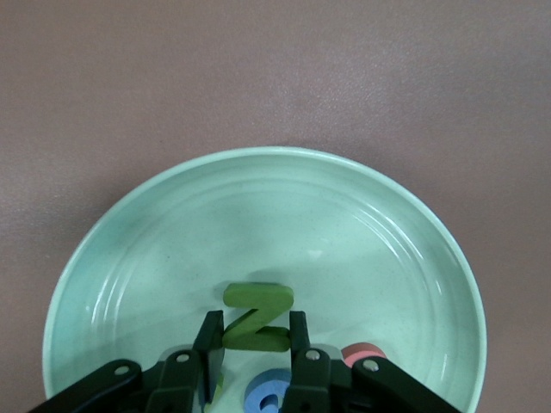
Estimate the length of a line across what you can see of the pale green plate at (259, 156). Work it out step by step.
Actual size ≈ 17.2 cm
Edge pixels: (65, 267), (475, 283)
Size in pixels = √((475 − 65)² + (283 − 267)²) = 410 px
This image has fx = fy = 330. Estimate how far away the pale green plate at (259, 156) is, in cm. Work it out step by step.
Depth = focal length × actual size / size in pixels = 330 × 17.2 / 410 = 13.8 cm
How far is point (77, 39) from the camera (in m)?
0.148
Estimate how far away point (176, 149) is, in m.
0.157
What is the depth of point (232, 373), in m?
0.172
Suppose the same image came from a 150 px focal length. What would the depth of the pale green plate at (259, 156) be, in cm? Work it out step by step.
Depth = focal length × actual size / size in pixels = 150 × 17.2 / 410 = 6.3 cm
